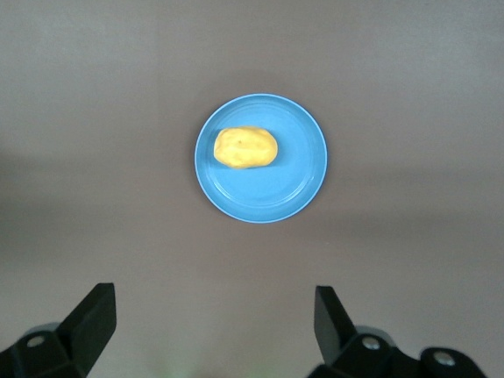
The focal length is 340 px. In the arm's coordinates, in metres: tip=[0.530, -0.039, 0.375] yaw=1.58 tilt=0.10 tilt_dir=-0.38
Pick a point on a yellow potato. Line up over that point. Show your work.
Yellow potato: pixel (241, 147)
Going straight down, the gripper lands at: (239, 164)
Gap right in the image ≈ 0.004 m
Gap up in the image ≈ 0.023 m
Image right, in the arm's axes = (cos(yaw), sin(yaw)) = (cos(1.58), sin(1.58)) = (-0.009, 1.000)
Image up, in the arm's axes = (-sin(yaw), cos(yaw)) = (-1.000, -0.009)
Move = gap right × image right + gap up × image up = 0.004 × (-0.009, 1.000) + 0.023 × (-1.000, -0.009) = (-0.023, 0.004) m
Goal = tip + move = (0.530, -0.039) + (-0.023, 0.004) = (0.507, -0.035) m
Distance to move = √((-0.023)² + 0.004²) = 0.023 m
Lined up to begin with (within 0.02 m)? 0.023 ≥ 0.02, so no
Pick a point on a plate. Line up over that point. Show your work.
Plate: pixel (266, 194)
Going straight down, the gripper lands at: (239, 164)
Gap right in the image ≈ 0.042 m
Gap up in the image ≈ -0.060 m
Image right, in the arm's axes = (cos(yaw), sin(yaw)) = (cos(1.58), sin(1.58)) = (-0.009, 1.000)
Image up, in the arm's axes = (-sin(yaw), cos(yaw)) = (-1.000, -0.009)
Move = gap right × image right + gap up × image up = 0.042 × (-0.009, 1.000) + (-0.060) × (-1.000, -0.009) = (0.060, 0.043) m
Goal = tip + move = (0.530, -0.039) + (0.060, 0.043) = (0.590, 0.004) m
Distance to move = √(0.060² + 0.043²) = 0.074 m
Lined up to begin with (within 0.02 m)? 0.074 ≥ 0.02, so no
